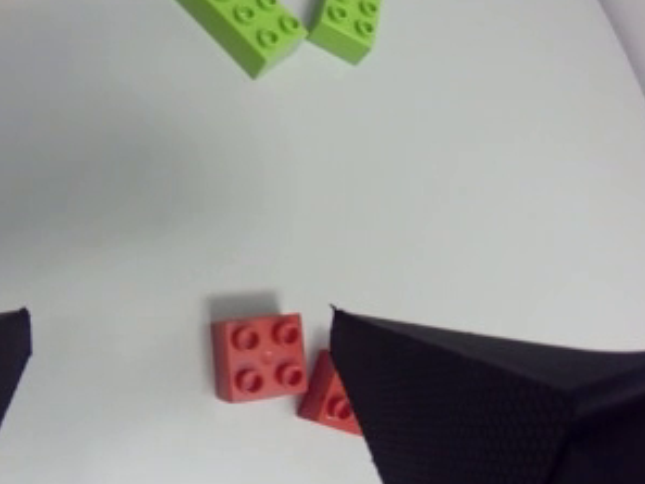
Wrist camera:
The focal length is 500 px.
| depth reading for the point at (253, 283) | 20.5cm |
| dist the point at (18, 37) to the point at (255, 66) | 11.1cm |
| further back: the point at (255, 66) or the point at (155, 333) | The point at (255, 66) |
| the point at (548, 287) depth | 29.4cm |
